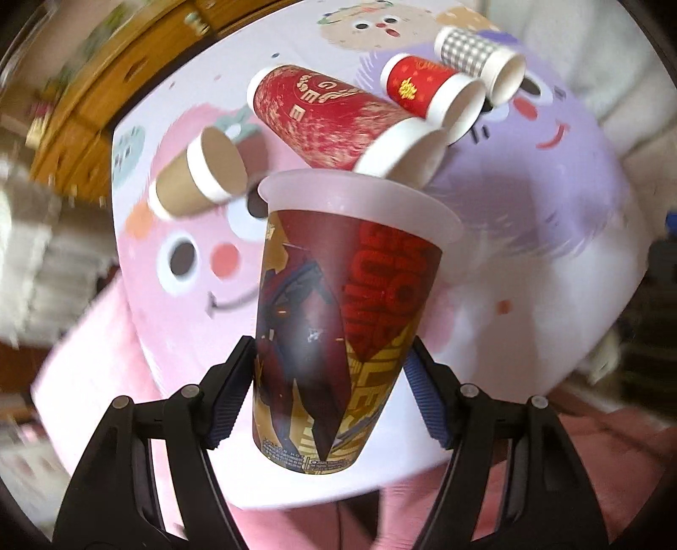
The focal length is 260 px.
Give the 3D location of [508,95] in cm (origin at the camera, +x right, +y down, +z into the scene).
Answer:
(20.7, -20.2, 20.2)

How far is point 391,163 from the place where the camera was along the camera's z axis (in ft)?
0.465

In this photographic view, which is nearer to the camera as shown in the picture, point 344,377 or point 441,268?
point 344,377

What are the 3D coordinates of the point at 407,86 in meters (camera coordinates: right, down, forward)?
(0.068, -0.162, 0.185)

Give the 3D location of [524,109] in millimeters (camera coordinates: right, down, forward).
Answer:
(231, -190, 202)

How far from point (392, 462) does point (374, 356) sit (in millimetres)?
199

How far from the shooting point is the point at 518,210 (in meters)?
0.198

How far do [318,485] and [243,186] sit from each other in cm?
31.0

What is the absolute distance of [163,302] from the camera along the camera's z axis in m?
0.255

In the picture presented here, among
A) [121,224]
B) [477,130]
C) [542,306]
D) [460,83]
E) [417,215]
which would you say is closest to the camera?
[417,215]

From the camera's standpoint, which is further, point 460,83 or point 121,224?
point 121,224

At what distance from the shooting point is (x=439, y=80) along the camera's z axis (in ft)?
0.529

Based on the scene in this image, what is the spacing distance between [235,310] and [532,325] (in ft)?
0.930

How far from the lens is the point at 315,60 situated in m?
0.257

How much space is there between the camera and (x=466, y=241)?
0.673ft

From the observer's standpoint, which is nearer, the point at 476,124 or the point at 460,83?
the point at 460,83

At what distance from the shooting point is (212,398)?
0.071m

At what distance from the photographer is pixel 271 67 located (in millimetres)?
199

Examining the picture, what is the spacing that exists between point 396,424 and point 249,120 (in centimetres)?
35.6

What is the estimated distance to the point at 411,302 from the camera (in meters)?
0.086

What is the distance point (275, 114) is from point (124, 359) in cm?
57.0

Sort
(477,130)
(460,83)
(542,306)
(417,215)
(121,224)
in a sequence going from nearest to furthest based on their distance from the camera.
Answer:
1. (417,215)
2. (460,83)
3. (542,306)
4. (477,130)
5. (121,224)
